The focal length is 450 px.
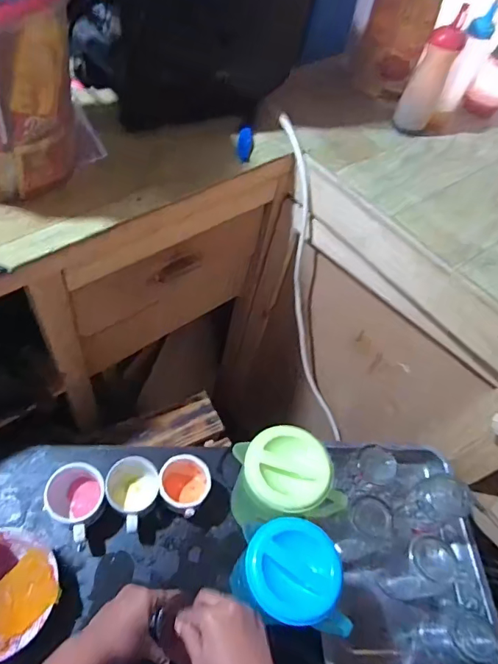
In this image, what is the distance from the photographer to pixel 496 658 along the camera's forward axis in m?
0.635

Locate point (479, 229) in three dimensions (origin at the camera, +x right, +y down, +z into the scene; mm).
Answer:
(346, -152, 740)

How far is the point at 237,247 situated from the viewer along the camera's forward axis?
918 mm

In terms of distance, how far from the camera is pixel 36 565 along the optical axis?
564 millimetres

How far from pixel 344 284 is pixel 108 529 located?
60.8cm

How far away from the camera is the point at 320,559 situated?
508 mm

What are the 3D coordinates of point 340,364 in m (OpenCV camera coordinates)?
(0.191, 0.075, 0.994)

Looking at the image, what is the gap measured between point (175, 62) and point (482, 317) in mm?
594

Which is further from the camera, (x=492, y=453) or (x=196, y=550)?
(x=492, y=453)

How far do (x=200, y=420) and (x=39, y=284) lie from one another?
443 millimetres

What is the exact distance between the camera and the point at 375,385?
37.52 inches

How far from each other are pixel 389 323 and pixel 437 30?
0.477m

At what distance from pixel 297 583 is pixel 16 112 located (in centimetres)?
65.2

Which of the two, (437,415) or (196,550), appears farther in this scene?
(437,415)

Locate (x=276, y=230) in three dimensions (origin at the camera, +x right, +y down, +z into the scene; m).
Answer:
(0.050, -0.199, 0.926)

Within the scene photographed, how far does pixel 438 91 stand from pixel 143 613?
0.914m

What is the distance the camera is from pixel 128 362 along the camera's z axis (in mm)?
1014

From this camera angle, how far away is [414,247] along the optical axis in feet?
2.383

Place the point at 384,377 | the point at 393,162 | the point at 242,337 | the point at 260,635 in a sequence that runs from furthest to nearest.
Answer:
the point at 242,337
the point at 384,377
the point at 393,162
the point at 260,635

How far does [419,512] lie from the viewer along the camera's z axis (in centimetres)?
69.8

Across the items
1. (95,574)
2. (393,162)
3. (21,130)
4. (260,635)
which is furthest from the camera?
(393,162)

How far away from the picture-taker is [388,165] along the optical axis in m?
0.801

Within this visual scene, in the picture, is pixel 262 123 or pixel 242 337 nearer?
pixel 262 123
